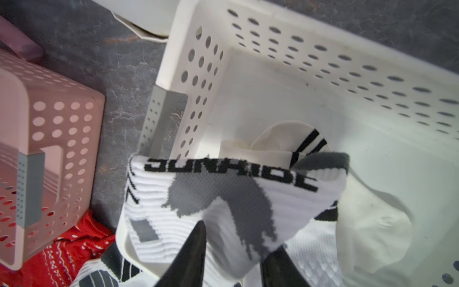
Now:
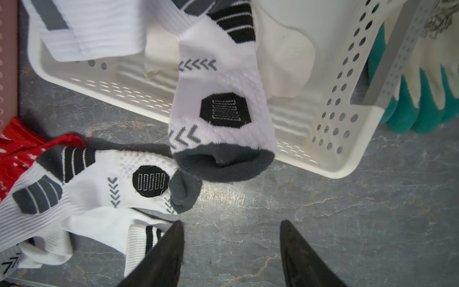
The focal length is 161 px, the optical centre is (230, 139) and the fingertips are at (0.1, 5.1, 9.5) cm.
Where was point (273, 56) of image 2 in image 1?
[354, 223]
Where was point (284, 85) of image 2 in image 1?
[364, 260]
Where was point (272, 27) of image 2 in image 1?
[358, 190]
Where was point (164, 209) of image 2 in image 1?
out of view
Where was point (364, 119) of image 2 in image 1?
out of view
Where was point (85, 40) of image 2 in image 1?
[172, 246]
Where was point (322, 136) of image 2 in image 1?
out of view
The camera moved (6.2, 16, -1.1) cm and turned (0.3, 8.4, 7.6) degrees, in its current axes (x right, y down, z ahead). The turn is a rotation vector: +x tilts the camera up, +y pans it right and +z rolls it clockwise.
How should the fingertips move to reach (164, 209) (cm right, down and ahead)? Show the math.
In image 1: out of view, so can't triangulate
Depth by eye ≈ 23.7 cm
Right of the camera ≈ -9.8 cm
Down from the camera ≈ 9.6 cm
Offset = (right, down, depth) − fingertips = (-9.8, 9.6, 23.7) − (0.1, 5.1, 9.5) = (-9.9, 4.5, 14.2) cm
Is that point where the fingertips would close? no
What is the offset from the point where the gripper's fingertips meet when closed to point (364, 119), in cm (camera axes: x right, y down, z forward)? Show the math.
In image 1: out of view, so can't triangulate
Depth by eye ≈ 13.3 cm
Right of the camera ≈ 11.1 cm
Down from the camera ≈ -1.5 cm
Offset = (right, down, depth) − fingertips = (11.1, -1.5, 13.3) − (0.1, 5.1, 9.5) = (11.0, -6.6, 3.8) cm
Is that point where the fingertips would close? no
